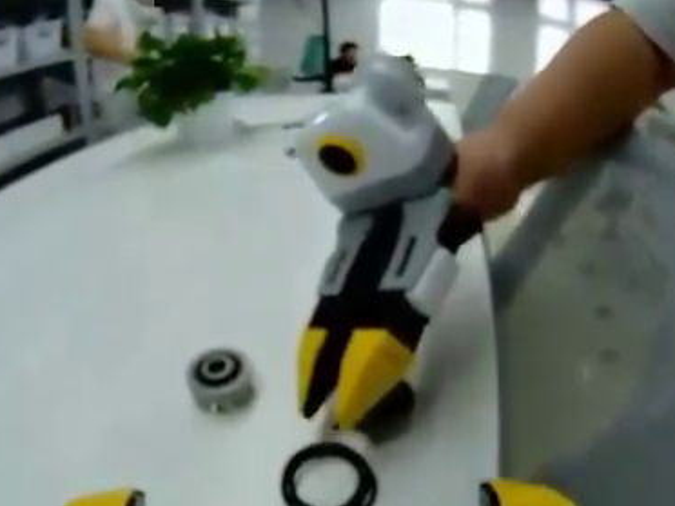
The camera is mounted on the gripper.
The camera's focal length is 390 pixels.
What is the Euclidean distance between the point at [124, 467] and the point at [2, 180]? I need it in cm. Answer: 264.1 cm.
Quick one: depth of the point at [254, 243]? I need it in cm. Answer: 40.8 cm.
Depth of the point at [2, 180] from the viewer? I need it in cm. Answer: 176.3 cm.
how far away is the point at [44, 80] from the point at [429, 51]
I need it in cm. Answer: 389.6 cm.
